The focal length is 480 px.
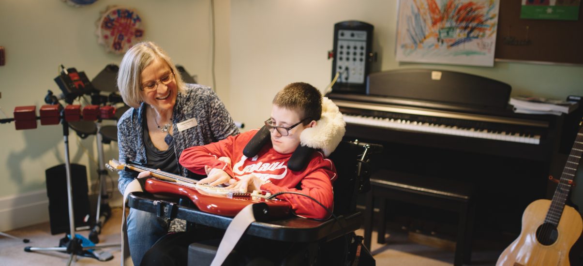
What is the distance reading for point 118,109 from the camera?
3062 mm

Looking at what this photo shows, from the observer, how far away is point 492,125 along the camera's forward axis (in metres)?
2.78

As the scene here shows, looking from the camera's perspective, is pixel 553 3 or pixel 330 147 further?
pixel 553 3

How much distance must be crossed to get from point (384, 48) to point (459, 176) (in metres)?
1.04

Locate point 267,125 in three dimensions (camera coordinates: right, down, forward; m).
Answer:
(-0.08, -0.02, 1.68)

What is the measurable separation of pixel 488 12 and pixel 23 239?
10.7 ft

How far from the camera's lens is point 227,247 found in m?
1.33

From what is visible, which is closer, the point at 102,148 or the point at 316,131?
the point at 316,131

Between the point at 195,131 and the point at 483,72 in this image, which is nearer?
the point at 195,131

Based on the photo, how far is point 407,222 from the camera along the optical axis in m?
3.20

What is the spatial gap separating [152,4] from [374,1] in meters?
1.67

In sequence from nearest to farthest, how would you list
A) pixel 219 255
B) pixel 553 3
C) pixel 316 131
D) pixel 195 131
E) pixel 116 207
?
pixel 219 255 → pixel 316 131 → pixel 195 131 → pixel 553 3 → pixel 116 207

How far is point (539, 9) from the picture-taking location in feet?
9.74

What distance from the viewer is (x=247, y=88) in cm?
423

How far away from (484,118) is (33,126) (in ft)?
8.15

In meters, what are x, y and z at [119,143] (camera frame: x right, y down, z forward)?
(-0.77, 0.05, 2.14)

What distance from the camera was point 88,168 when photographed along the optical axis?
350 cm

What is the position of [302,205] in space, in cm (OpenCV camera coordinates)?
(3, 21, 142)

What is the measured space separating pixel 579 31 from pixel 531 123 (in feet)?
2.38

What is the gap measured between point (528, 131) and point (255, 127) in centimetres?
229

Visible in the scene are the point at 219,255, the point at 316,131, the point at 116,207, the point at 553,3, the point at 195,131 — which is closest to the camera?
the point at 219,255

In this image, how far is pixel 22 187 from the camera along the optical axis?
3.21 meters

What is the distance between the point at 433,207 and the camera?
3160mm
